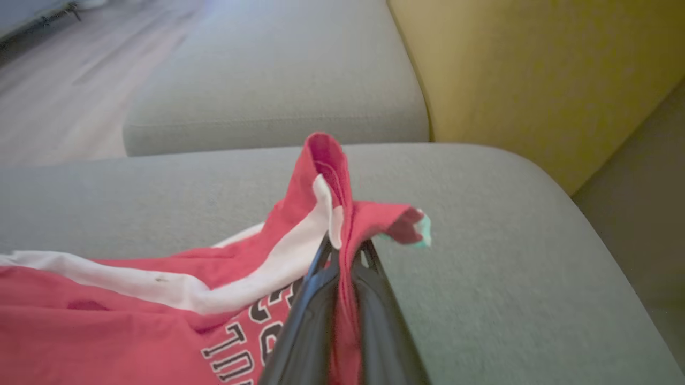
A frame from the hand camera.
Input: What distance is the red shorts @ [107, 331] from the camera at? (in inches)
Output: Approximately 6.2 in
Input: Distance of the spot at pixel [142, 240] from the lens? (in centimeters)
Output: Approximately 23.6 cm
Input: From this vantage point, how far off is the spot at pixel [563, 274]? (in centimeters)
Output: Approximately 22.0 cm
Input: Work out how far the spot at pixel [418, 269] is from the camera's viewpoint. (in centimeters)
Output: Approximately 21.8 cm
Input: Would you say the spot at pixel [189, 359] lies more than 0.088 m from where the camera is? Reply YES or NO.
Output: YES
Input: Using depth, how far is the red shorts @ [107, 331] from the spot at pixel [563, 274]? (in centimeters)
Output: Approximately 34.1 cm
